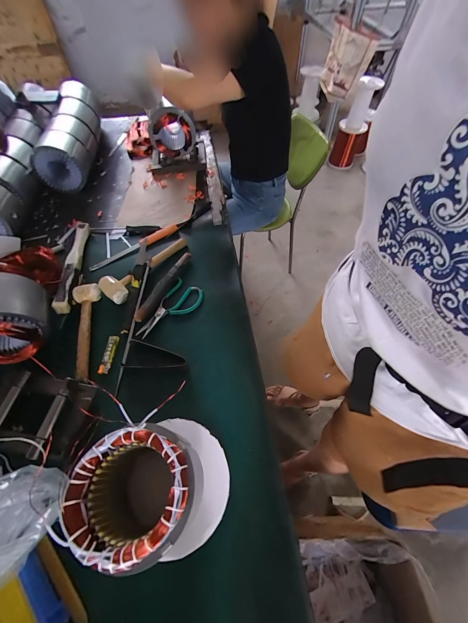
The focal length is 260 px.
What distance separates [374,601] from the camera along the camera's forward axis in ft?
2.453

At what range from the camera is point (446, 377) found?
21.2cm

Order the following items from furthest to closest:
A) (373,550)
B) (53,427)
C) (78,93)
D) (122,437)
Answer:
(78,93) > (373,550) > (53,427) > (122,437)

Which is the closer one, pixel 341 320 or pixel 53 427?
pixel 341 320

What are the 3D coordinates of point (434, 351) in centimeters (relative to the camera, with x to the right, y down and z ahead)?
(16.0, 3.2, 20.5)

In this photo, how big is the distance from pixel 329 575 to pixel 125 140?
6.147 ft

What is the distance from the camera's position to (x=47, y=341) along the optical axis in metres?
0.588

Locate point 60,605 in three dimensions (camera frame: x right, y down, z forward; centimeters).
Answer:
(-24.9, 42.2, 36.9)

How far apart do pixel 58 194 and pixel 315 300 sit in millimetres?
1345

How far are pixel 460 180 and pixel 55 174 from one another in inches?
45.59

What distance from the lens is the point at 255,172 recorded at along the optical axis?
127.4cm

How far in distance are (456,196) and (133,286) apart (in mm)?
642

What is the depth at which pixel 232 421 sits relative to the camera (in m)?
0.576

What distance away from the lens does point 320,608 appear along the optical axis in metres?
0.736

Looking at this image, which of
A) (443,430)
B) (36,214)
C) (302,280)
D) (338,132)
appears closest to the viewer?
(443,430)

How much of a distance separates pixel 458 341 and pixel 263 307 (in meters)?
1.410

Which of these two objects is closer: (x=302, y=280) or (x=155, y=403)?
(x=155, y=403)

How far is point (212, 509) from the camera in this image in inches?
16.71

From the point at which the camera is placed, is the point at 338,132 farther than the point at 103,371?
Yes

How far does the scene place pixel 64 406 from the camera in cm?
49.4

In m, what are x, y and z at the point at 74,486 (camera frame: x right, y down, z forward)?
(-0.189, 0.208, 0.305)

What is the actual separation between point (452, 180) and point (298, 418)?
128.2 cm

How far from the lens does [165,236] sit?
0.787 meters
